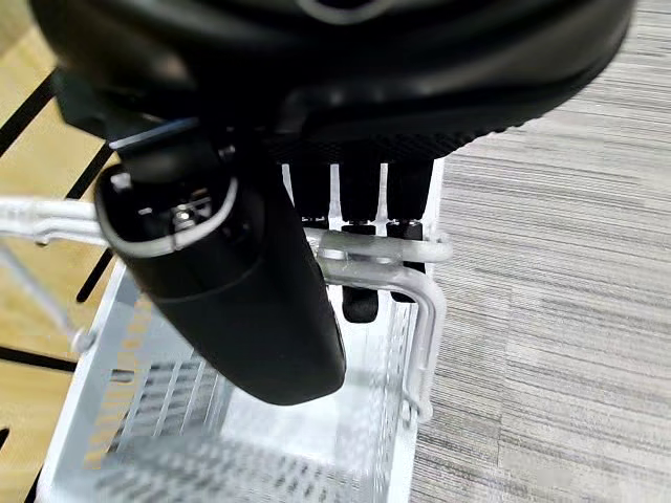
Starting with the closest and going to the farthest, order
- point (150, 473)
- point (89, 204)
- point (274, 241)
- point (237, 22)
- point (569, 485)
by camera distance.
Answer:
point (237, 22), point (274, 241), point (89, 204), point (150, 473), point (569, 485)

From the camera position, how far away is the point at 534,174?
2.458 feet

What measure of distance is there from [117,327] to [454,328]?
53.9 cm

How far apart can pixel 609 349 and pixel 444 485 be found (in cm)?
37.2

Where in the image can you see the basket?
(148, 441)

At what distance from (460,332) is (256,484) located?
0.44 meters

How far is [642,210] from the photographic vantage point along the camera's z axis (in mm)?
663

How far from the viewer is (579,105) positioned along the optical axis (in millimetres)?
825

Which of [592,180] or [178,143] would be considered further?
[592,180]

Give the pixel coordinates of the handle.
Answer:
[383, 253]

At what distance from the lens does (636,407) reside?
0.51m

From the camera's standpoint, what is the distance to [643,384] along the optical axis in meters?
0.52

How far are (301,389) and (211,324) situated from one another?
0.05m

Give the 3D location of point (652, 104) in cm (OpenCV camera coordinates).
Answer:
(81.1, -40.1, 78.8)

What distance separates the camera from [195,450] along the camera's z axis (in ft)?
1.09

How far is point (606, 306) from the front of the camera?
1.914 feet

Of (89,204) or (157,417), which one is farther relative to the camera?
(157,417)

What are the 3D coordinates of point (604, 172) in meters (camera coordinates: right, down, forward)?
(0.620, -0.205, 0.722)

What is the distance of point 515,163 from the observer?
2.528 feet
